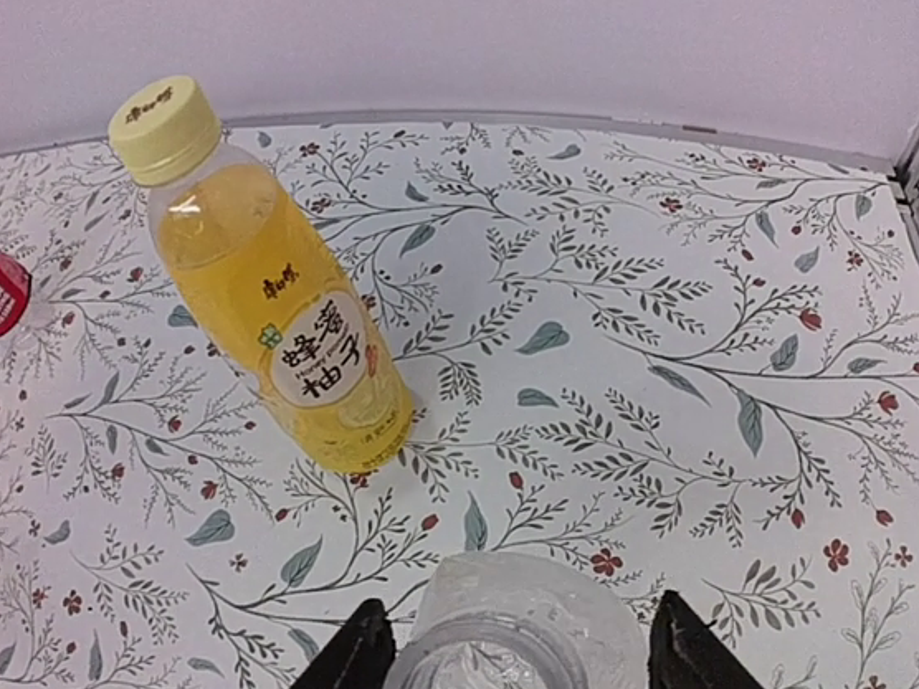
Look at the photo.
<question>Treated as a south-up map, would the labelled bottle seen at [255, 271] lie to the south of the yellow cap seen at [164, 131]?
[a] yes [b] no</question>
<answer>[b] no</answer>
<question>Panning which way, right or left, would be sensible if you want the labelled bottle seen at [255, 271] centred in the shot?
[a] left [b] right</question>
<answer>[a] left</answer>
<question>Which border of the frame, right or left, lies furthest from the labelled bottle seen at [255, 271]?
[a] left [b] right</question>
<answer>[b] right</answer>
